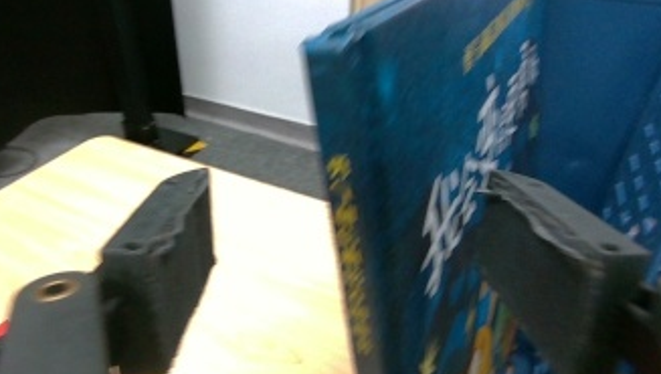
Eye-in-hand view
- distance from camera to the blue book near x=427, y=160: 0.10 meters
- farther target (the point at x=45, y=255, the point at x=593, y=73): The point at x=45, y=255
- the point at x=211, y=55/the point at x=191, y=364 closer to camera: The point at x=191, y=364
